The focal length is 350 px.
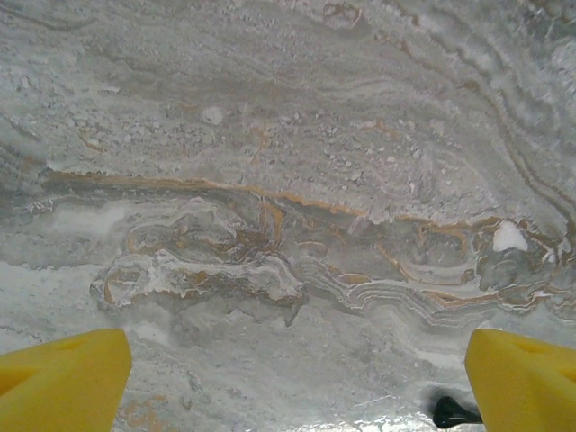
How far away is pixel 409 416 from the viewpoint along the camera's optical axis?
0.187m

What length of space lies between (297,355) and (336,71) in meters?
0.155

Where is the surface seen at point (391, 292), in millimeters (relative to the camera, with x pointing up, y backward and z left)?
(-41, -191, -53)

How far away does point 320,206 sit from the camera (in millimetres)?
190

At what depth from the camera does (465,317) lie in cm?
19.5

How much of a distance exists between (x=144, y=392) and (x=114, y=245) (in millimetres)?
74

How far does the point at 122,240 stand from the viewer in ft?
0.580

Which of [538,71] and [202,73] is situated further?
[538,71]

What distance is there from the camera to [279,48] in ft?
0.637

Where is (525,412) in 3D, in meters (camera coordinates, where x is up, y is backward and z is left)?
(-0.039, -0.070, -0.047)

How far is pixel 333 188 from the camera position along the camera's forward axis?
19.2cm

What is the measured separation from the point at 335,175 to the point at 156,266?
0.105 m

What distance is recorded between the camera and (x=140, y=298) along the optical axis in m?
0.176

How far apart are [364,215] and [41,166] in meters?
0.168

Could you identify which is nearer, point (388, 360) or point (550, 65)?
point (388, 360)

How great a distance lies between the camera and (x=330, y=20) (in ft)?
0.653

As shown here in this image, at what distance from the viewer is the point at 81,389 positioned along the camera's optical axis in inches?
2.81

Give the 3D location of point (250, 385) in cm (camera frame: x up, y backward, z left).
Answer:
(-8.6, -17.9, 2.1)

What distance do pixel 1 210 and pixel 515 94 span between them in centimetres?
28.8

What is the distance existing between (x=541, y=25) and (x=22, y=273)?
322 mm
